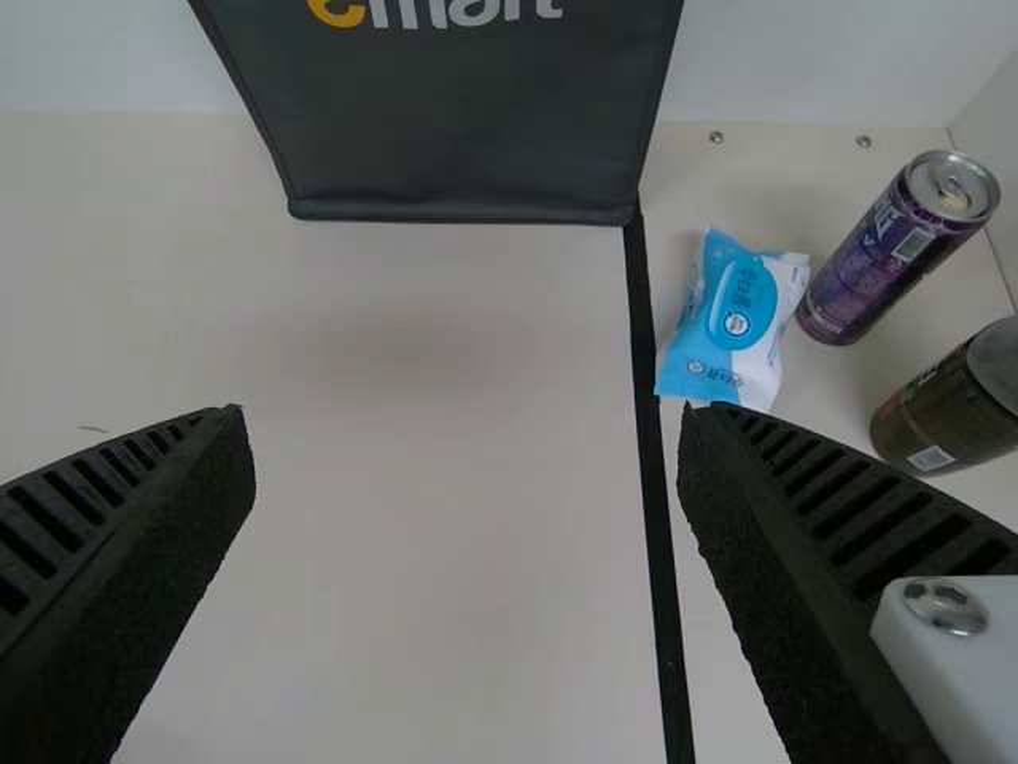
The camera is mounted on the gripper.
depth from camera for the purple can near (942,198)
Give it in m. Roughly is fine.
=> 0.37 meters
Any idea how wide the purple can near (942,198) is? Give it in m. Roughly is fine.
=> 0.06 meters
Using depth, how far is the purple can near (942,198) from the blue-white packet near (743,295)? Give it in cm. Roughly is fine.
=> 13 centimeters
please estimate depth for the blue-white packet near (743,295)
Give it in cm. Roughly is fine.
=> 45 centimeters
